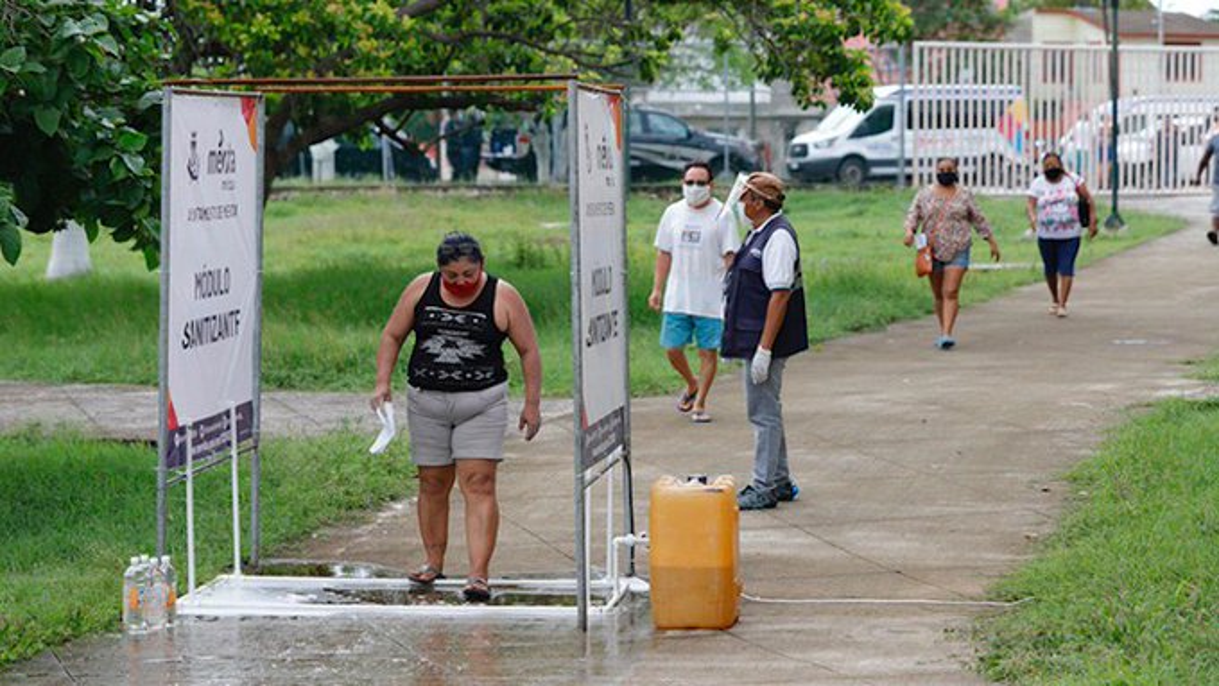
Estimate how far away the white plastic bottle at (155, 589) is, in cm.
921.9
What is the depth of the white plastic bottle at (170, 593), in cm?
936.7
